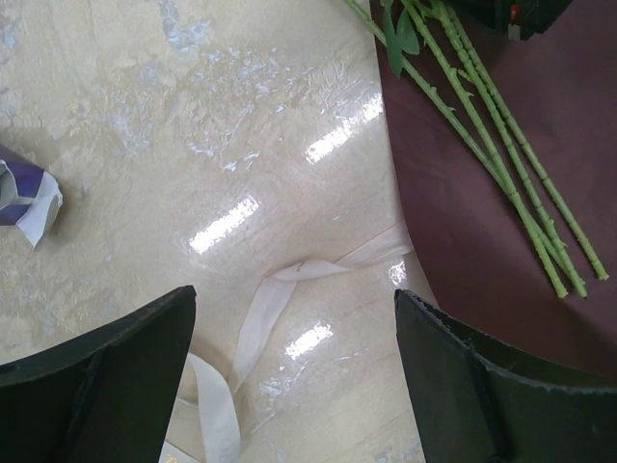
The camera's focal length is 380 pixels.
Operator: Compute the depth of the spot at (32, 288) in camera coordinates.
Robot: 28.0 cm
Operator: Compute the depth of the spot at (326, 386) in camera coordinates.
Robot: 28.8 cm
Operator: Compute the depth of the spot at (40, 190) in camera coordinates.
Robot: 26.6 cm
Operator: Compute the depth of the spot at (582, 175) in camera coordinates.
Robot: 27.2 cm
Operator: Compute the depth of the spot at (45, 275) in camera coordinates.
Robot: 27.9 cm
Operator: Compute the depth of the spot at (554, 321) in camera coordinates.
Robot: 28.2 cm
